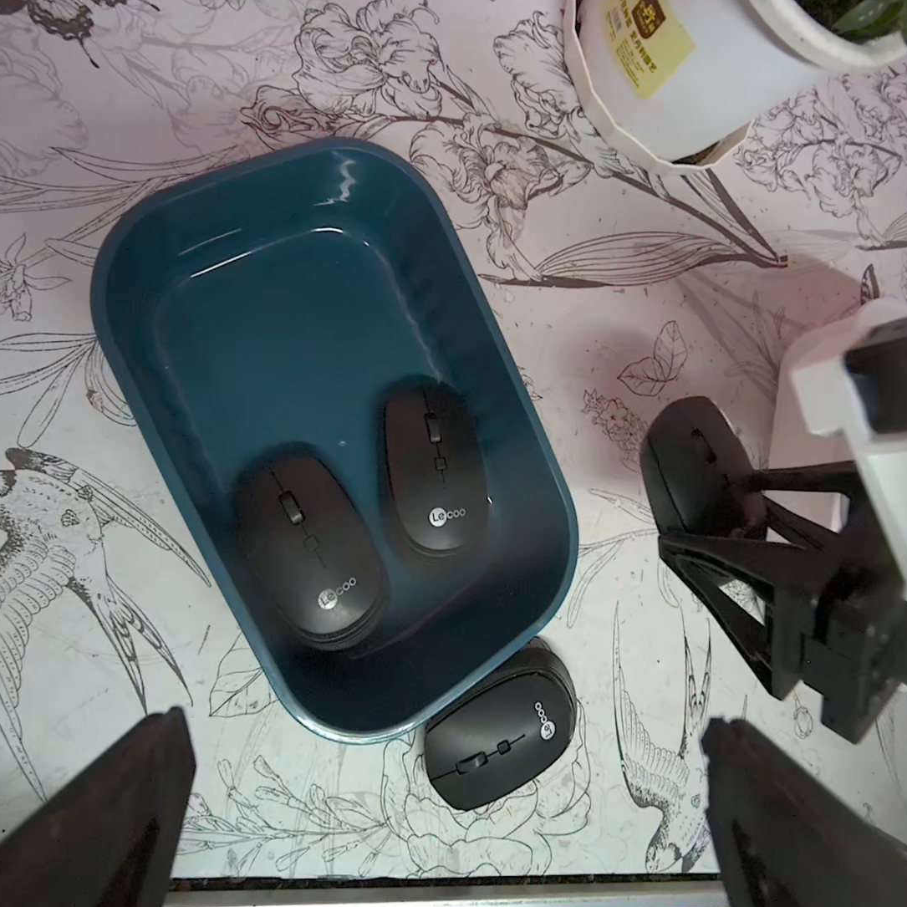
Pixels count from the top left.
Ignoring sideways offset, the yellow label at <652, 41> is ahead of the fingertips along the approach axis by 32.7 centimeters.
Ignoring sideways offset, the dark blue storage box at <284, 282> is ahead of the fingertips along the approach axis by 25.0 centimeters.
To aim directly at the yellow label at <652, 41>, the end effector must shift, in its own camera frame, up.
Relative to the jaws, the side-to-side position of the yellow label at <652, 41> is 11.8 centimeters right.
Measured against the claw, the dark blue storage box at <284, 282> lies left.
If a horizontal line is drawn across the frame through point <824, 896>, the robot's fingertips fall above it.
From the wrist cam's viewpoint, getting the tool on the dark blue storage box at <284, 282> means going up.
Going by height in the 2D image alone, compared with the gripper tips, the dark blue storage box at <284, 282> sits higher.
